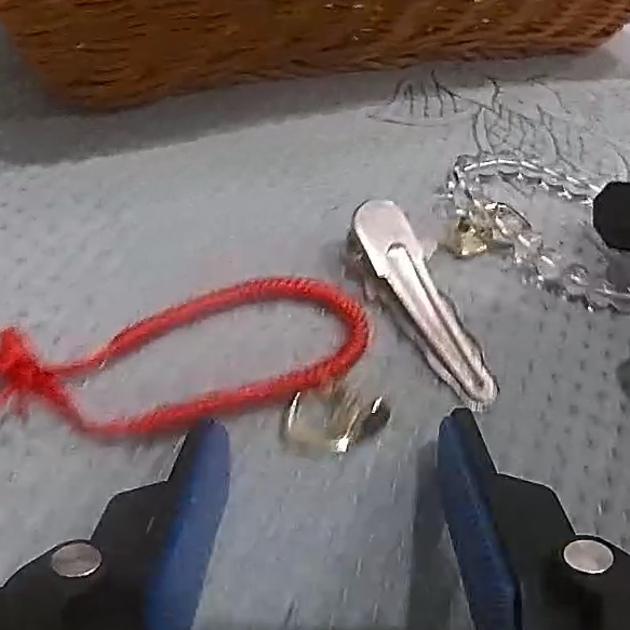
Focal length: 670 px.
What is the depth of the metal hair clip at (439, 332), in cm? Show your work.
Real size: about 5.6 cm
Edge pixels: (359, 206), (486, 405)
Size in the image = sqrt((486 - 359)^2 + (405 - 206)^2) = 236 px
Distance = focal length * real size / size in the image = 670 * 5.6 / 236 = 15.9 cm
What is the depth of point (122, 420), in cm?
13.0
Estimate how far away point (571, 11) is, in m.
0.239
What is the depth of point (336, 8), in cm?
19.5
